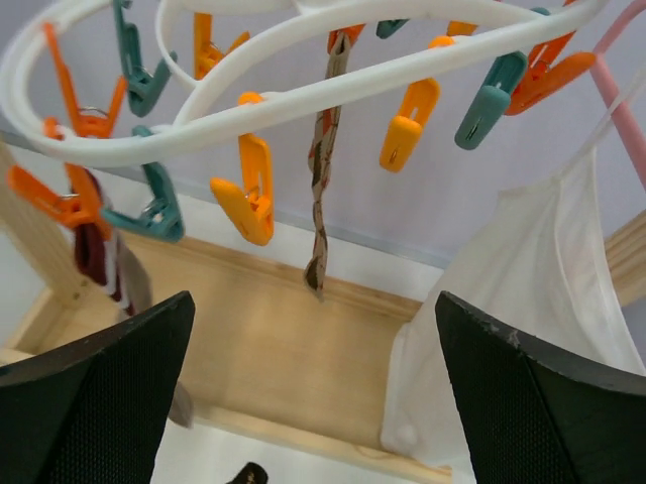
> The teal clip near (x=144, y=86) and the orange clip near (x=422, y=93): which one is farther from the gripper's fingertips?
the teal clip
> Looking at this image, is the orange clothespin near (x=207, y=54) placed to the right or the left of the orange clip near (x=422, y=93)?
left
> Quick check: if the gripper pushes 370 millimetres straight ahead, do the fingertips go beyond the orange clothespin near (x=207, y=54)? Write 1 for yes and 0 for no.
1
